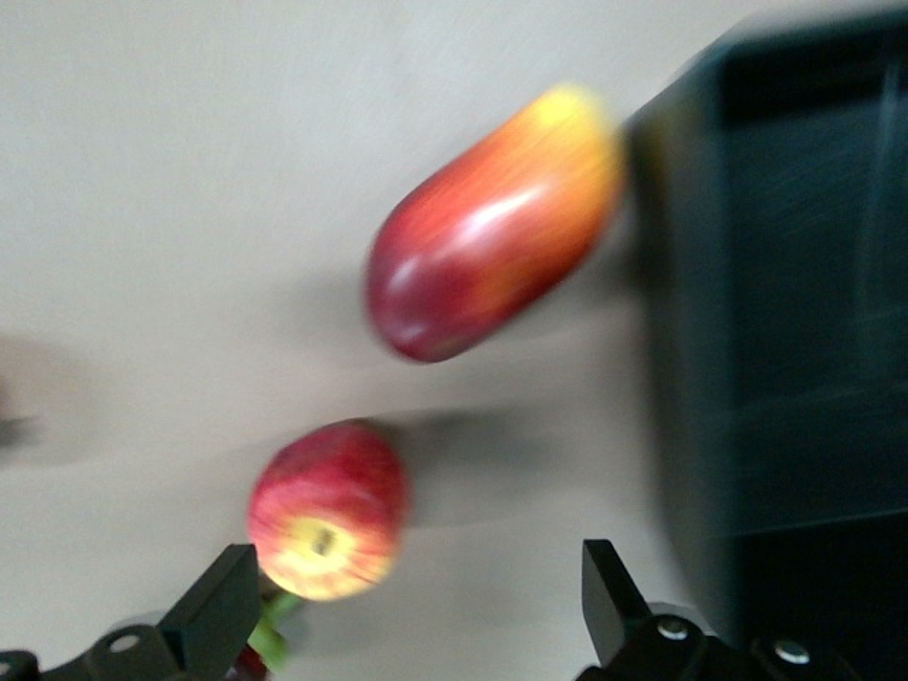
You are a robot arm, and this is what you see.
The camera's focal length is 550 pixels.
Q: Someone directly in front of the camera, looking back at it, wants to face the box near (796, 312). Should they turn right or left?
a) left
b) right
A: a)
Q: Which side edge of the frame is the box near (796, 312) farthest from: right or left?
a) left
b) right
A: a)
